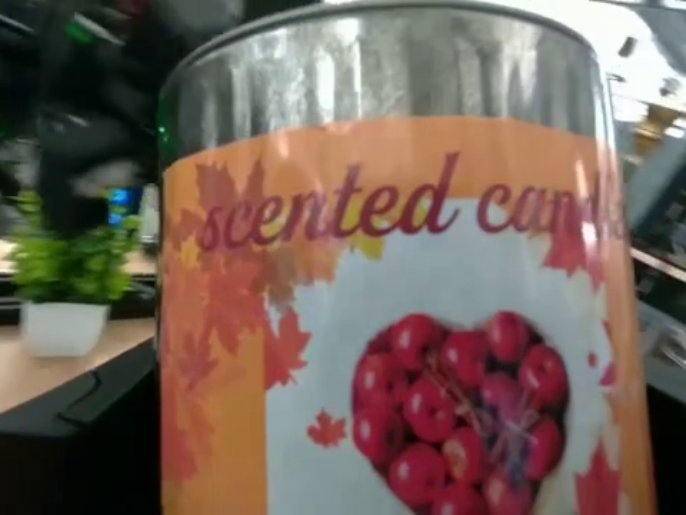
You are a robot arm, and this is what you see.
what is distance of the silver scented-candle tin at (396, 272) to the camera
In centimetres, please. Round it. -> Estimated at 6 centimetres.
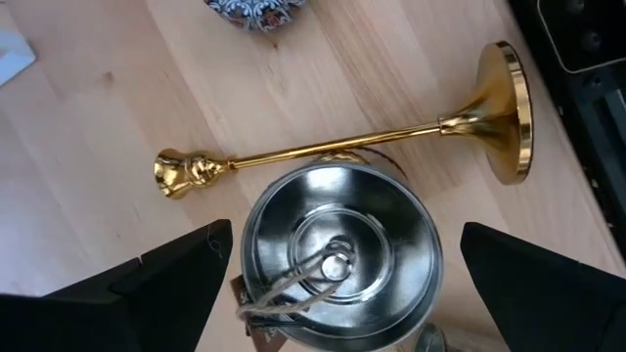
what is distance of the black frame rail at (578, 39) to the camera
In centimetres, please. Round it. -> Estimated at 15 centimetres.
